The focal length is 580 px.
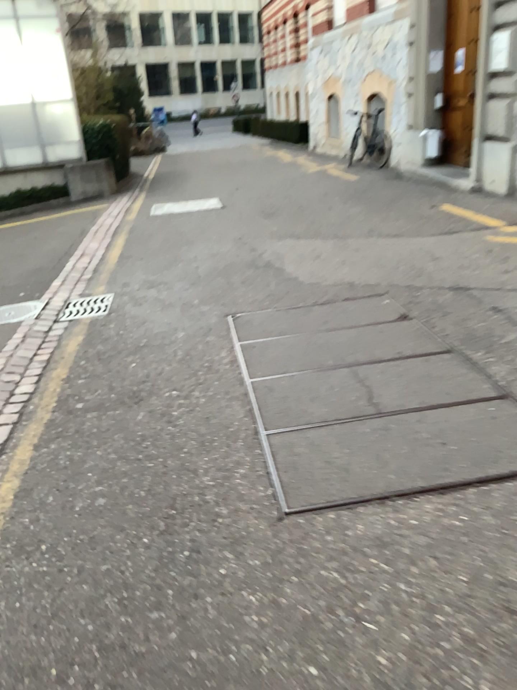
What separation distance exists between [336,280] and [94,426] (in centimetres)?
231

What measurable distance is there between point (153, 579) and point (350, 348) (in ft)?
6.32

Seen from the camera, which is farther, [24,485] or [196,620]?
[24,485]

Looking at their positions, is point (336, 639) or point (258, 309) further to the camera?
point (258, 309)

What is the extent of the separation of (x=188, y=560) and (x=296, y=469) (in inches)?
23.6

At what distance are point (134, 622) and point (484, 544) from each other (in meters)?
1.10

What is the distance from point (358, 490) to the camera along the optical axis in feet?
6.97

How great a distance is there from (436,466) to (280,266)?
2843 mm

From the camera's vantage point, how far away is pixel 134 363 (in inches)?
137

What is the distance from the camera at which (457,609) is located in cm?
159

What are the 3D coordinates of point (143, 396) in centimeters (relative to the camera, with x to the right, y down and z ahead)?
(-61, 31, 307)

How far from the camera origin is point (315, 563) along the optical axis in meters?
1.81

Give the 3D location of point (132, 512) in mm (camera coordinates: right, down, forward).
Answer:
(-465, 648, 2137)

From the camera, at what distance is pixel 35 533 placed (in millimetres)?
2068

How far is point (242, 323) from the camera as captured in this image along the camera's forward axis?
396cm

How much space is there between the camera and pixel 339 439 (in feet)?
8.14

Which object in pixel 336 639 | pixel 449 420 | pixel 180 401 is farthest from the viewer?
pixel 180 401

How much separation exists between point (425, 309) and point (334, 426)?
5.09 feet

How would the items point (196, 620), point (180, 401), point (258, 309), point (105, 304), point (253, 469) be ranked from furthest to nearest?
point (105, 304)
point (258, 309)
point (180, 401)
point (253, 469)
point (196, 620)

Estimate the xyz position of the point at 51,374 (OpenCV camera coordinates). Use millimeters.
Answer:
(-1227, 221, 3426)

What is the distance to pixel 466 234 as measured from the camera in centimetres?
498

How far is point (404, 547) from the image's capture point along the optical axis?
1832 mm

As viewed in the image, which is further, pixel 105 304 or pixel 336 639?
pixel 105 304
